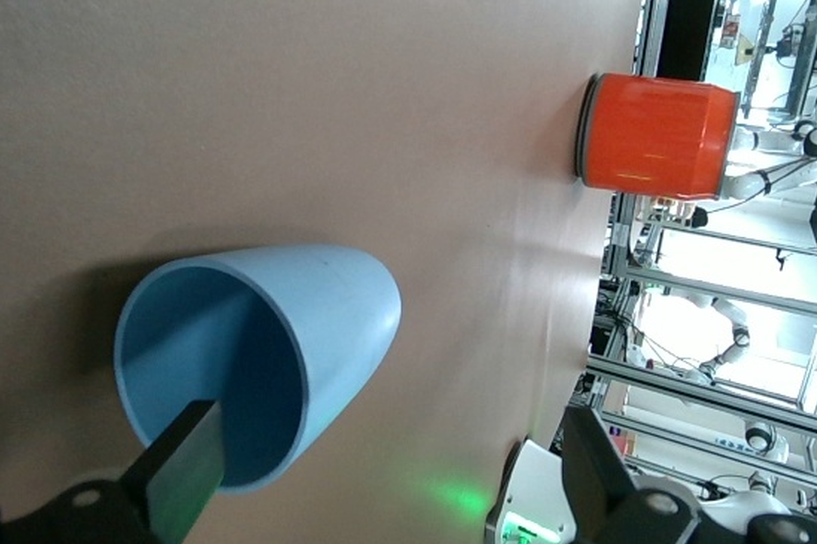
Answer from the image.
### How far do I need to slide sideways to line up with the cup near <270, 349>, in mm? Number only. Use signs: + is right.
-57

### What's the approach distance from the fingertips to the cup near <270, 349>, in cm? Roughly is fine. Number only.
8

